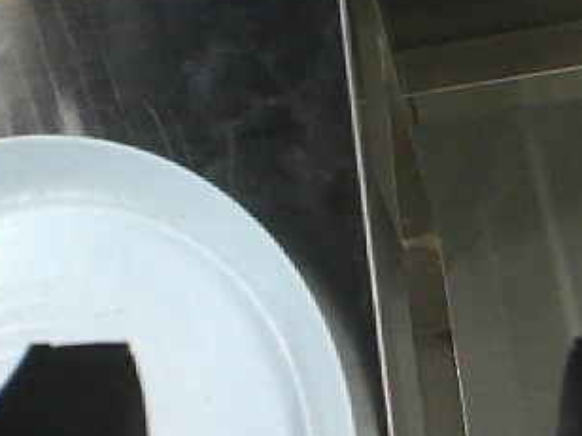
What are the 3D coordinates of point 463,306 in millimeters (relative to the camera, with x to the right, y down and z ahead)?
(192, 98, 1045)

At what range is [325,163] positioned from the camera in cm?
26.4

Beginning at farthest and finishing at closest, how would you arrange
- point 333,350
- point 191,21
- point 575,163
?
point 575,163, point 191,21, point 333,350

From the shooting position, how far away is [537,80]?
687mm

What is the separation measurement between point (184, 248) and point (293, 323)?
42mm

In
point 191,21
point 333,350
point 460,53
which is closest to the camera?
point 333,350

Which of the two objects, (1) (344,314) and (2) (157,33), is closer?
(1) (344,314)

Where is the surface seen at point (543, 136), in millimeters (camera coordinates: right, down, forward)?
(296, -95, 1086)

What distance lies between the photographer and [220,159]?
27.2cm

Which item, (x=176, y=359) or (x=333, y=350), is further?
(x=176, y=359)

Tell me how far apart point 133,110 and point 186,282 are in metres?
0.06

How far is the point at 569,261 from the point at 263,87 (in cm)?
82.2

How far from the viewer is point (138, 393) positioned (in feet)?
0.36

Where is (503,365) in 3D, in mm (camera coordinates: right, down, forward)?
(228, 158, 1014)

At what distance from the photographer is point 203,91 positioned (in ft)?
0.92

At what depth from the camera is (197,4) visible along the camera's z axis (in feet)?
0.95

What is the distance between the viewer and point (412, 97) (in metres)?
0.71

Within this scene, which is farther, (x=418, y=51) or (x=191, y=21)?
(x=418, y=51)

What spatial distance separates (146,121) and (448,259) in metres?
0.82

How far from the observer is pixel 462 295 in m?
1.05

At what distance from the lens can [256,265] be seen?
0.24 m

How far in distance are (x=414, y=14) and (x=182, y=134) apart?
20.22 inches

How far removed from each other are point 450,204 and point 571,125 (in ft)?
0.56
